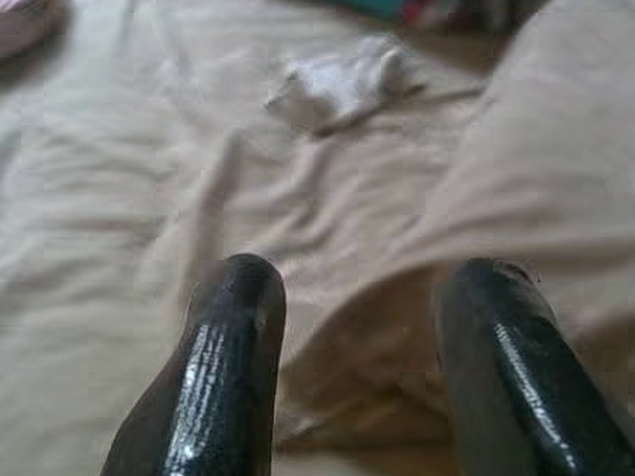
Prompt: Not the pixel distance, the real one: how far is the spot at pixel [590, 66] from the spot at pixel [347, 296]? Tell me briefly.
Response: Approximately 28.8 centimetres.

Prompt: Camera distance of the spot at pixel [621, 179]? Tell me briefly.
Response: Somewhere near 31.1 centimetres.

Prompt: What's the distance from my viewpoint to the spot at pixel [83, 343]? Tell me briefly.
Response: Roughly 34.1 centimetres.

